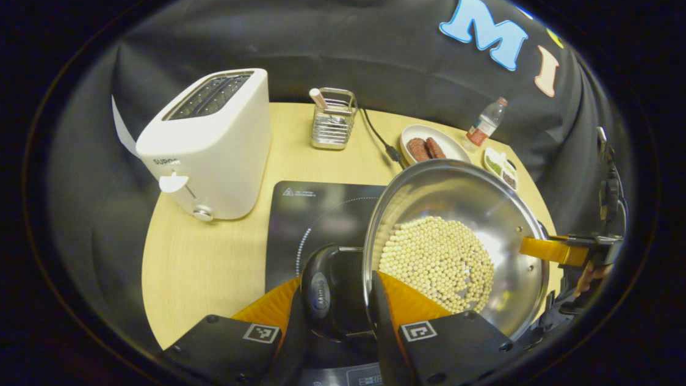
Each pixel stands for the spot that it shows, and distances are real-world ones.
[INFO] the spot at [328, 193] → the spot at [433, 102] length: 49.8 centimeters.
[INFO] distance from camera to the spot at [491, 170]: 45.7 centimeters.
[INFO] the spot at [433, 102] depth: 49.8 centimeters.
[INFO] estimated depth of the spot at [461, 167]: 21.7 centimeters.
